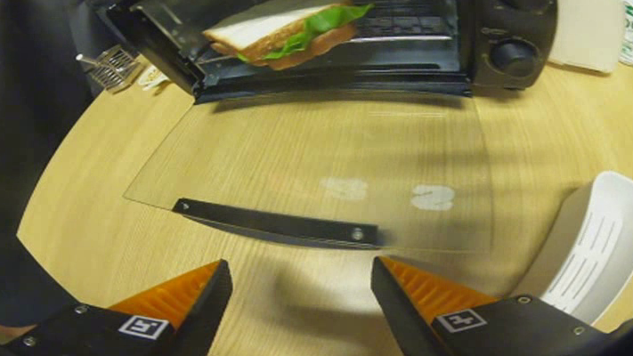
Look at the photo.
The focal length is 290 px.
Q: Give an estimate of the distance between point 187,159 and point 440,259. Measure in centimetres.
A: 27.1 centimeters
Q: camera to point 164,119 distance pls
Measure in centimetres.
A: 36.6 centimeters
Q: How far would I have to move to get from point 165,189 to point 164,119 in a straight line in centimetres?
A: 14.3 centimeters
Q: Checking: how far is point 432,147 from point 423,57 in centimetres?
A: 9.2 centimeters
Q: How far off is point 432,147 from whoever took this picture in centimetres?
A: 21.7 centimeters
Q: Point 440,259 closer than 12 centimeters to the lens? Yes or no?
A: No
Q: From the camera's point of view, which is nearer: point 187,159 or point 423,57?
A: Point 423,57
